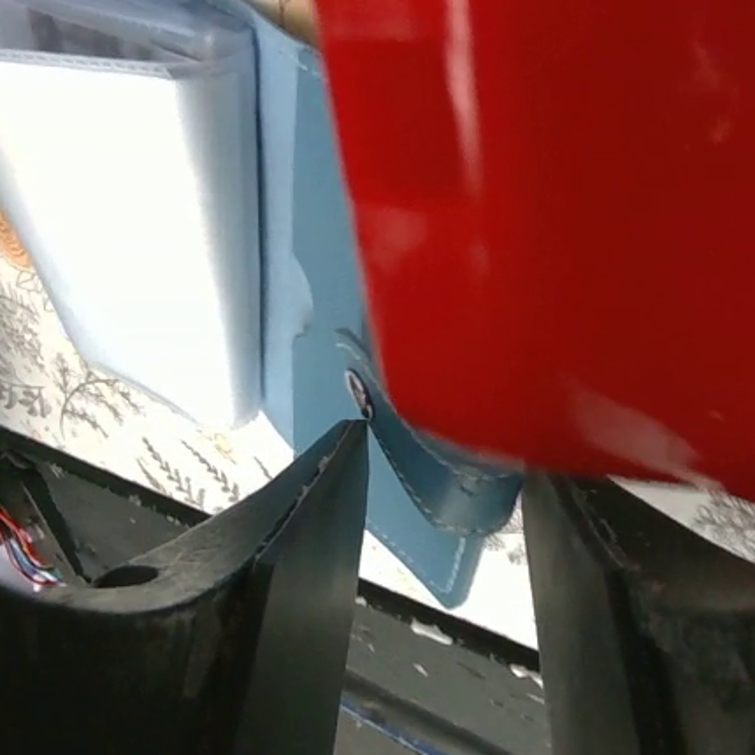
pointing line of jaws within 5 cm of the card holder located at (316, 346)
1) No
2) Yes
2
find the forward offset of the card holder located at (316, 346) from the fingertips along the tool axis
23 mm.
